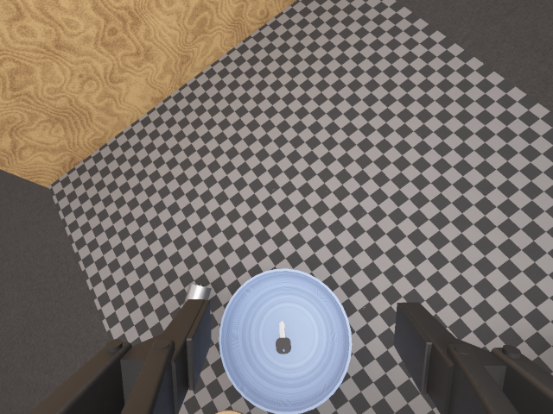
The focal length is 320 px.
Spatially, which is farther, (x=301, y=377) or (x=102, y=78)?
(x=102, y=78)

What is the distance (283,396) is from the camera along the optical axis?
1.328ft

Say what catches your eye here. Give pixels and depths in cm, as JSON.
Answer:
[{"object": "bowl", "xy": [306, 333], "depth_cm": 43.9}, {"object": "key", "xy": [282, 341], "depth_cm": 43.9}]

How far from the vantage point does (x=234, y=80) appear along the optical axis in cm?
60.6

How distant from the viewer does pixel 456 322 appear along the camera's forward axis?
40.6cm

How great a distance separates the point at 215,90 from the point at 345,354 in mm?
507

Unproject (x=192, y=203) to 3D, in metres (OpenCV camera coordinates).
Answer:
(-0.146, -0.007, 0.546)

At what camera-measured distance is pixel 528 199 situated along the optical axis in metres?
0.430

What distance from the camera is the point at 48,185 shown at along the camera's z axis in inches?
25.41

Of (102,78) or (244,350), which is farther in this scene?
(102,78)

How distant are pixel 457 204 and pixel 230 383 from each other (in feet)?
1.344

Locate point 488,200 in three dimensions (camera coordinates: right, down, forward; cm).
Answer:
(29.6, -0.9, 44.1)

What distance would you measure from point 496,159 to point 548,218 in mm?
101

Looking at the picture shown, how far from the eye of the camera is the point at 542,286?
0.397 m

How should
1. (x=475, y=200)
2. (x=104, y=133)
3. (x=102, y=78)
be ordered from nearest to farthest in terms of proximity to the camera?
(x=475, y=200), (x=102, y=78), (x=104, y=133)

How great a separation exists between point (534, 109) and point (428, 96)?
0.146 meters

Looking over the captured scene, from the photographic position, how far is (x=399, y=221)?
1.508 feet

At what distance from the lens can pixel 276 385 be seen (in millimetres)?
418
